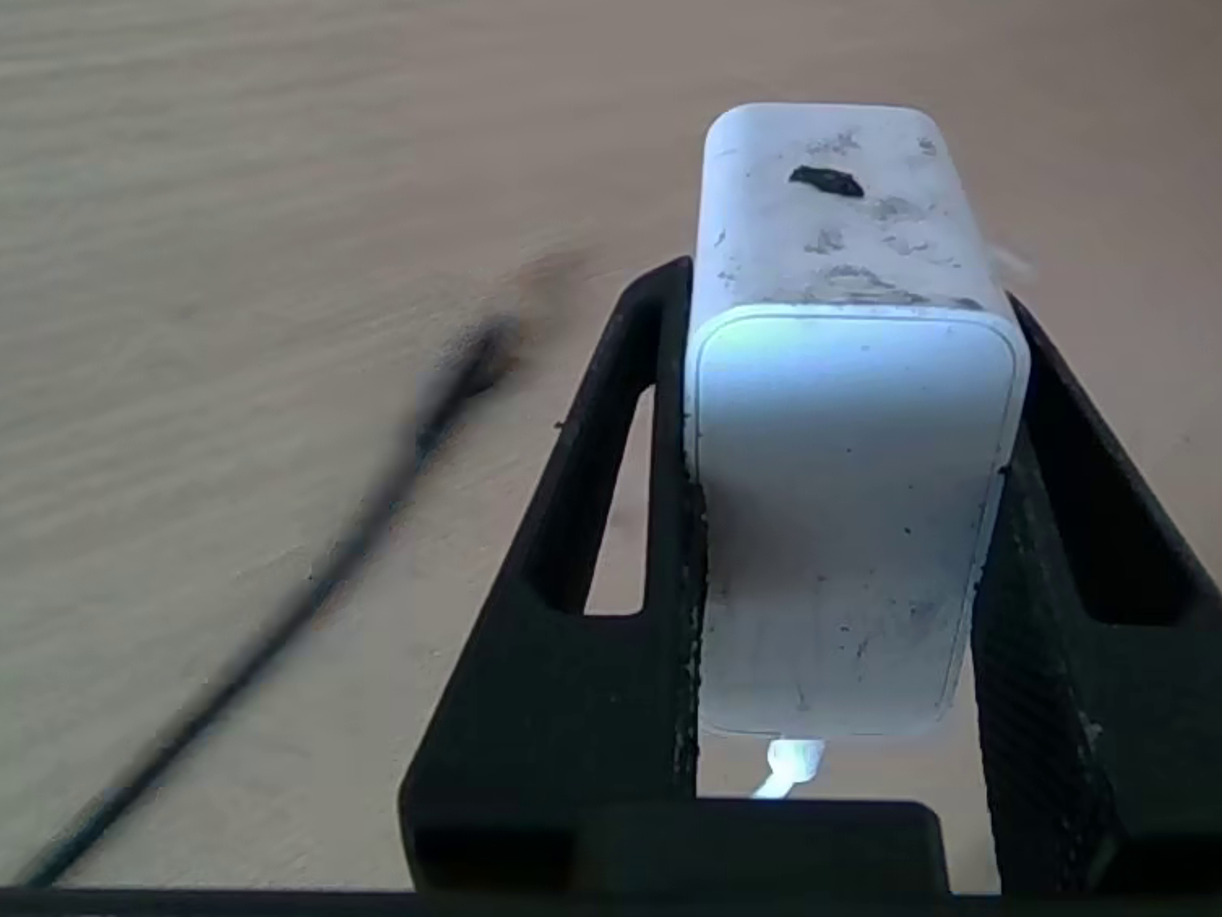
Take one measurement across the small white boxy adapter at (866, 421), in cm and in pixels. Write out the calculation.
Physical span ≈ 3.1 cm
Endpoints: (687, 421), (1018, 421)
Span in pixels = 1018 − 687 = 331 px
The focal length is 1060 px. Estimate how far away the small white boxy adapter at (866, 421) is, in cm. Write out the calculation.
Depth = focal length × physical span ÷ span in pixels = 1060 × 3.1 ÷ 331 = 9.9 cm
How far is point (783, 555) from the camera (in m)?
0.107
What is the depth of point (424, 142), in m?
0.243
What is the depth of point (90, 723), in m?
0.199
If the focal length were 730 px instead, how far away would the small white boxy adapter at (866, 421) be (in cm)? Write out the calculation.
Depth = focal length × physical span ÷ span in pixels = 730 × 3.1 ÷ 331 = 6.8 cm
